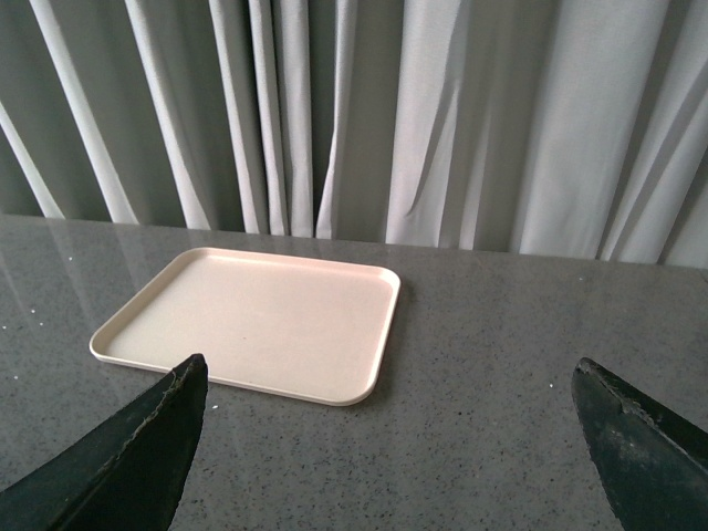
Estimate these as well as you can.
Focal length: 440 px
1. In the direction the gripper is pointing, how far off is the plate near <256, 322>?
32.6cm
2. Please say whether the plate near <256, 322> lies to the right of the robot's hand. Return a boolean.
false
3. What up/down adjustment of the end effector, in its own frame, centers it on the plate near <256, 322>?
down: 23.1cm
